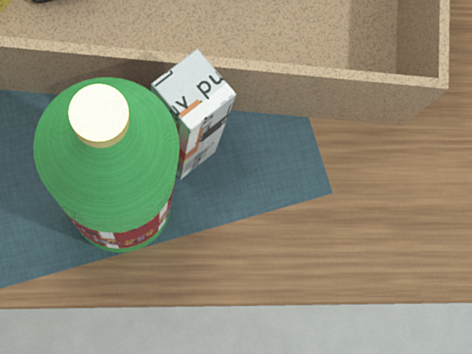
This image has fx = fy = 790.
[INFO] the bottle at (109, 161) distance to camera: 430 mm
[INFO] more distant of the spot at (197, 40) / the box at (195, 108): the spot at (197, 40)
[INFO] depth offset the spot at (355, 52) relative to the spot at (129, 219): 260 mm
